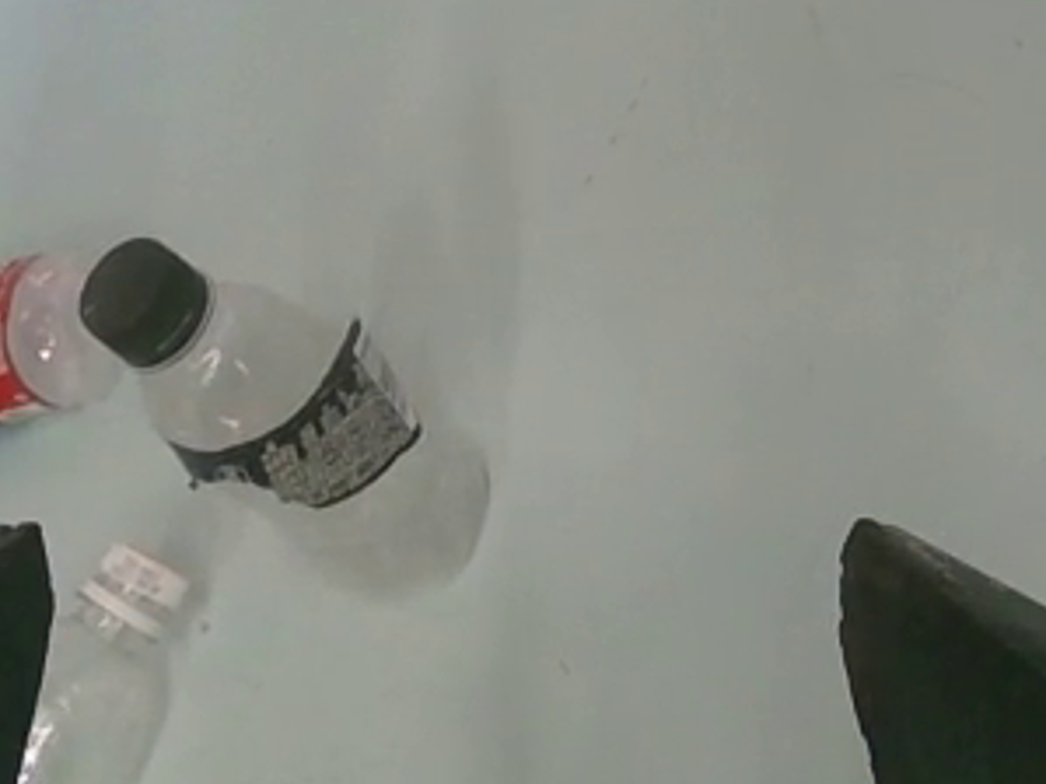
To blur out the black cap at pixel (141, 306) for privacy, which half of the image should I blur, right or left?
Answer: Left
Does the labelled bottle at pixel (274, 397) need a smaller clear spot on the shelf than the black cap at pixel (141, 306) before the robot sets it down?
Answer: No
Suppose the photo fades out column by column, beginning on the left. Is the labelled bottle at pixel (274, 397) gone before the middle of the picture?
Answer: Yes
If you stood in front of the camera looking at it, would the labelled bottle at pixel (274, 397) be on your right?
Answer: Yes
